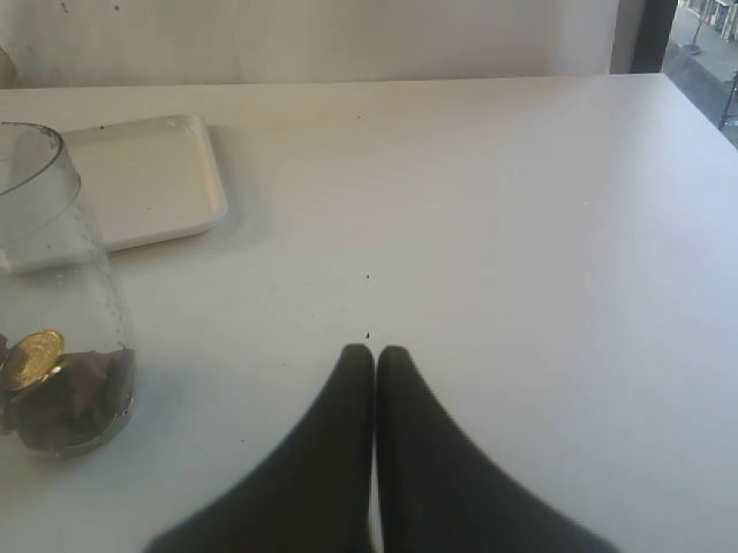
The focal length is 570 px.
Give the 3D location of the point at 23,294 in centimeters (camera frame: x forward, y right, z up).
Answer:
(24.5, -14.7, -1.9)

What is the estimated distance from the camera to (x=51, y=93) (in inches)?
28.55

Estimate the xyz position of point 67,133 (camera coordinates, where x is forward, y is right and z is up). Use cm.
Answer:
(60.9, -31.8, 12.5)

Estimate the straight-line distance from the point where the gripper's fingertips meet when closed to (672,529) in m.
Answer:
0.213

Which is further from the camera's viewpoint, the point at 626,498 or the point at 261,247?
the point at 261,247

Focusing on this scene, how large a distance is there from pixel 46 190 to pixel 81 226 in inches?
1.06

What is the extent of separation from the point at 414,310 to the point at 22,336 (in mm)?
223

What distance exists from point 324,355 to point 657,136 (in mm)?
423

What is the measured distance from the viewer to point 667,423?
0.992 ft

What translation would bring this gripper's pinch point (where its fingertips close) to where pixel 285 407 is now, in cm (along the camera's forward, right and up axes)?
(19.9, -4.8, -5.4)

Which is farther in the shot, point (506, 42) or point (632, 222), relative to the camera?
point (506, 42)

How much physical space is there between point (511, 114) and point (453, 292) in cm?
30.9

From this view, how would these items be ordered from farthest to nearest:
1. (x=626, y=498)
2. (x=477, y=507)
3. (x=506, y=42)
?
(x=506, y=42) > (x=626, y=498) > (x=477, y=507)

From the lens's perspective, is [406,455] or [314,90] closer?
[406,455]

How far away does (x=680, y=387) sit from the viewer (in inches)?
12.63

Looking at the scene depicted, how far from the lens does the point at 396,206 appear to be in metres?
0.483

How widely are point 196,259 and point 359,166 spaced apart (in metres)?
0.186

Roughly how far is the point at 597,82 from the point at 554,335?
1.476ft

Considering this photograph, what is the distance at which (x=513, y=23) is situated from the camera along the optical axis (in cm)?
67.3

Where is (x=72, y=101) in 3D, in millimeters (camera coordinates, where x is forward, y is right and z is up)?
(701, -361, 182)

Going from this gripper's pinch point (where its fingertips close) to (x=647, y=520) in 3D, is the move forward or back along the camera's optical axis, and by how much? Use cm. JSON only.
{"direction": "forward", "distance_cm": 14.1}

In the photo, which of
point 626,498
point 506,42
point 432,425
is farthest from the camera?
point 506,42

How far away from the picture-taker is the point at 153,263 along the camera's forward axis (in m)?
0.433

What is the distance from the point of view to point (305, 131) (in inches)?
24.01

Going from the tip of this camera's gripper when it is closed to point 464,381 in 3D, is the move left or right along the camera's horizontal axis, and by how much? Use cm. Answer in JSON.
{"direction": "right", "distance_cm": 5.4}

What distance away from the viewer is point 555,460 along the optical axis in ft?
0.941

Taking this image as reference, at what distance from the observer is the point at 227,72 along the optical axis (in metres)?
0.716
